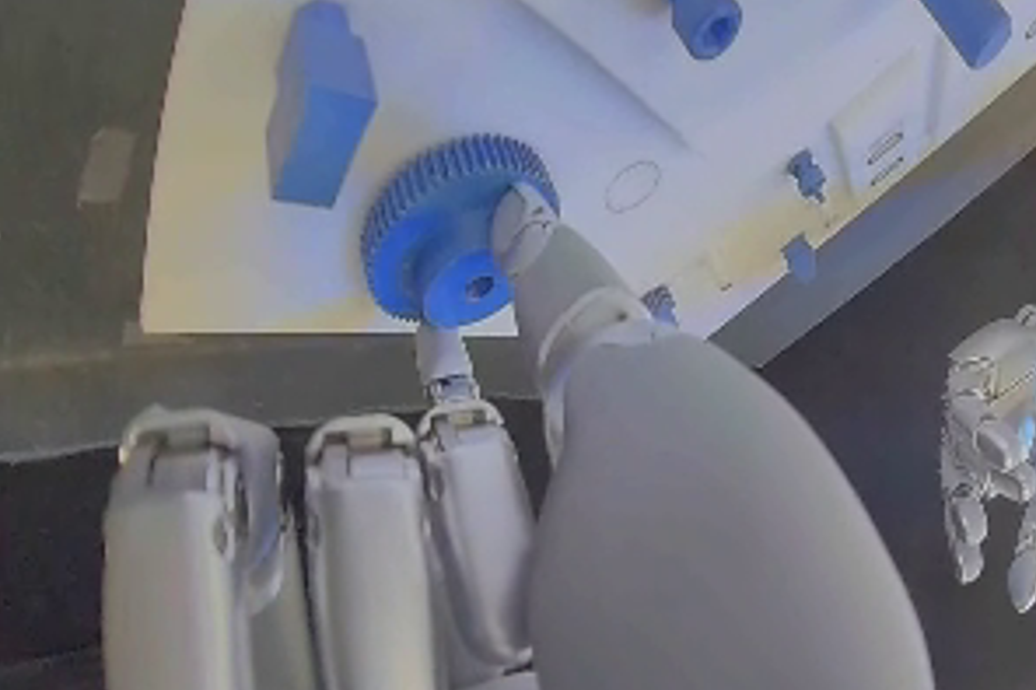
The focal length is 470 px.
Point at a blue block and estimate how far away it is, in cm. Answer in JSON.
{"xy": [316, 99], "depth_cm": 6.1}
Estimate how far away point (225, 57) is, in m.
0.065
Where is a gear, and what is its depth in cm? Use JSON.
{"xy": [456, 225], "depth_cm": 12.6}
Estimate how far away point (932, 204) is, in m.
0.431
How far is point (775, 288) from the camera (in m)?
0.394
